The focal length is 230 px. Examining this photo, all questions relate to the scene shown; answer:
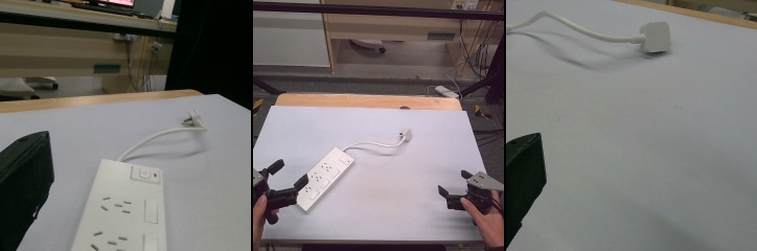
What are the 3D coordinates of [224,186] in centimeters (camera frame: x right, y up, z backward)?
(14.8, -9.2, -33.4)

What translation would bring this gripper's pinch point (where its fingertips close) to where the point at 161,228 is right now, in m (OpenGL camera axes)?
(0.023, -0.097, -0.114)

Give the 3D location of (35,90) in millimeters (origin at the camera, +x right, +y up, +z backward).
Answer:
(-733, 285, -1866)

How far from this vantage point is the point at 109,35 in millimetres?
1495

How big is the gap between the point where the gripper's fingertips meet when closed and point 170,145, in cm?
30.9

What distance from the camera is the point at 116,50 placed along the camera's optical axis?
156.9 centimetres

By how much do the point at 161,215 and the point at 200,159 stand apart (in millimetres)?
176

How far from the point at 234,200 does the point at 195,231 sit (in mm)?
91

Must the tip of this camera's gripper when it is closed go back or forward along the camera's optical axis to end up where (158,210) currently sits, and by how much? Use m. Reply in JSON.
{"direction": "forward", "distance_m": 0.133}

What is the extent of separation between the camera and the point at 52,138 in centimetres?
38.0

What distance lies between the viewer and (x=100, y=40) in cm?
148.5

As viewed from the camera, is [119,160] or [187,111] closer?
[119,160]

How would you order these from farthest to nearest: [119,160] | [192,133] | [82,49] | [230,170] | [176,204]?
1. [82,49]
2. [192,133]
3. [230,170]
4. [119,160]
5. [176,204]

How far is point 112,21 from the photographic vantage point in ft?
4.578

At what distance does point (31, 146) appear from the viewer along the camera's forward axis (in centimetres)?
8.2

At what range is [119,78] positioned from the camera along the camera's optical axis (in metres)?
1.784

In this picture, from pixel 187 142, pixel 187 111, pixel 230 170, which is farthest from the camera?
pixel 187 111

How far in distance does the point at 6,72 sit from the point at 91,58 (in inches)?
20.44

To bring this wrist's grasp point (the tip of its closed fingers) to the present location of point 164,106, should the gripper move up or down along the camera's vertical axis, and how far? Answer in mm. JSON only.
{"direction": "up", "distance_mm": 57}

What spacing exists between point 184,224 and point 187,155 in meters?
0.149

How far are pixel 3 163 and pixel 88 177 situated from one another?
25.1 cm

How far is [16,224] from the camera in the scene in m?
0.069

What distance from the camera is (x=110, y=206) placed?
24.3cm

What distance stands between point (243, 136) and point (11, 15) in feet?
3.483

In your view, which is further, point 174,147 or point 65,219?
point 174,147

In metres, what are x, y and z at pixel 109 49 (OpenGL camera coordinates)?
(-0.108, 0.515, -1.545)

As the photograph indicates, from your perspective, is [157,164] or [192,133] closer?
[157,164]
